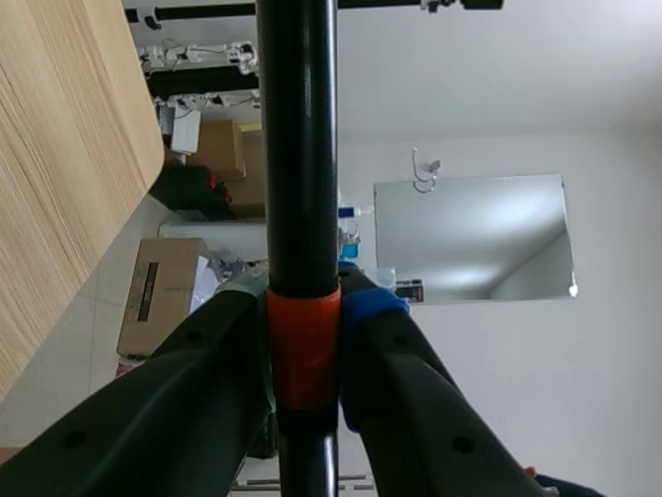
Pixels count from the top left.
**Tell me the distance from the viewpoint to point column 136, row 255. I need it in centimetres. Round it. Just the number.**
201

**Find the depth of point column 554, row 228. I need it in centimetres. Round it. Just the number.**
247

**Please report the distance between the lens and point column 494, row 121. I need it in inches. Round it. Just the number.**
96

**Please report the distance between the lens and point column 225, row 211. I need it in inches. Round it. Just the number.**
95

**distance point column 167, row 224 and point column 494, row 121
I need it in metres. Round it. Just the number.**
1.57

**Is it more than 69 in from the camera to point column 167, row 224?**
Yep

